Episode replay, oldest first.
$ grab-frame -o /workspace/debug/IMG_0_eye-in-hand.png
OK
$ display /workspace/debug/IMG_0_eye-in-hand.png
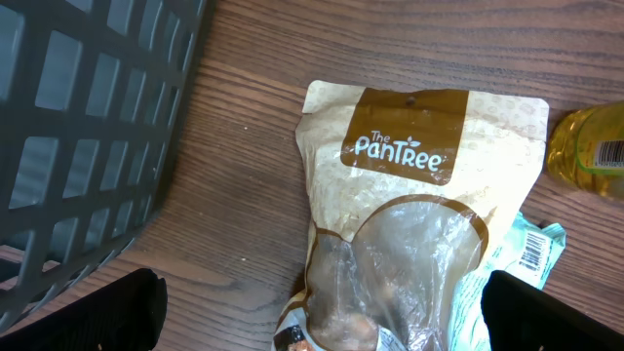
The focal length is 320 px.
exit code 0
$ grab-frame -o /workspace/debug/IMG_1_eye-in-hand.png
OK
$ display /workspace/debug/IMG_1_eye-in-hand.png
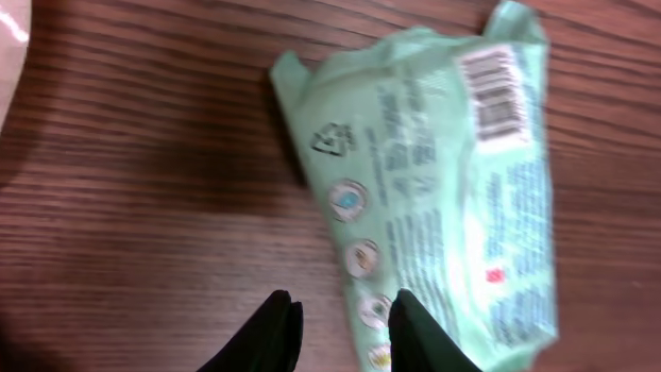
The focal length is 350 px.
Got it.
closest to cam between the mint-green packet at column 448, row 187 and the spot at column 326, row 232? the mint-green packet at column 448, row 187
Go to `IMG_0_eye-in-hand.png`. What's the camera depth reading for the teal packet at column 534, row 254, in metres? 0.215 m
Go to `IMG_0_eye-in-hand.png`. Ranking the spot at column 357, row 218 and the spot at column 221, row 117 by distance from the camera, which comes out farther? the spot at column 221, row 117
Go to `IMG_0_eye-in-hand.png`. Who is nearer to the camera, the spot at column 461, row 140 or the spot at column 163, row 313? the spot at column 163, row 313
